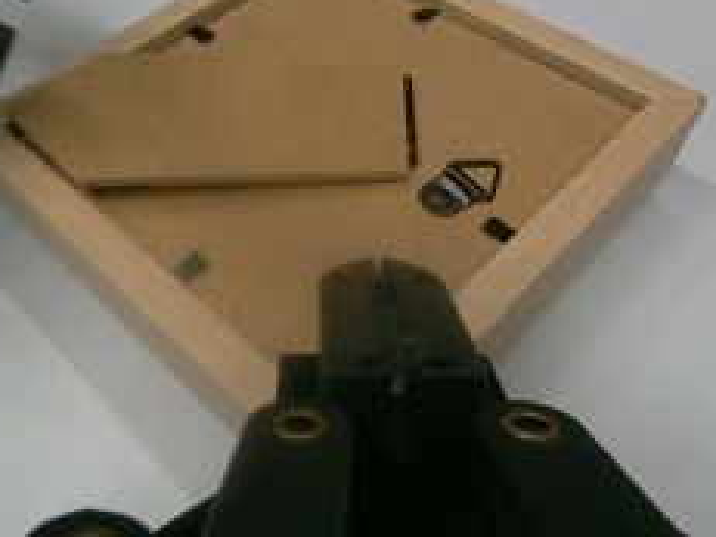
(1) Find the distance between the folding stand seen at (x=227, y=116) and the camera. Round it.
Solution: Estimated at 15 cm.
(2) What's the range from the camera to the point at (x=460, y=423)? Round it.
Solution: 7 cm or so.
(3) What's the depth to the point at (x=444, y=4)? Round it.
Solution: Estimated at 18 cm.
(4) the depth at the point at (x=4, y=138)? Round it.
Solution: Estimated at 14 cm.
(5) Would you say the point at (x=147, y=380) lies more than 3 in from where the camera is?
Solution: yes
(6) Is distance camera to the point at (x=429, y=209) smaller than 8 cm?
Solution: no
